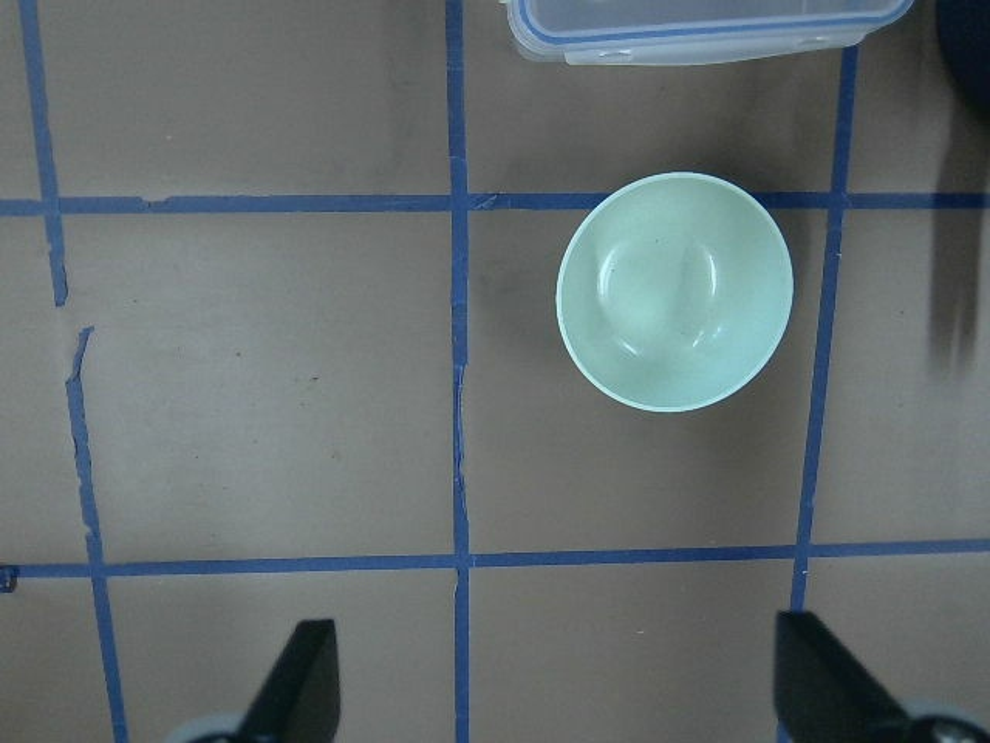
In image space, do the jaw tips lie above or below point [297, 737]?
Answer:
Above.
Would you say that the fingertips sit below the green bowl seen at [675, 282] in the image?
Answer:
Yes.
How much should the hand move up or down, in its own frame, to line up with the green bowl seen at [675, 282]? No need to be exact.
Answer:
Up: 0.08 metres.
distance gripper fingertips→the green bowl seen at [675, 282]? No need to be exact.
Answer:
~0.33 metres.
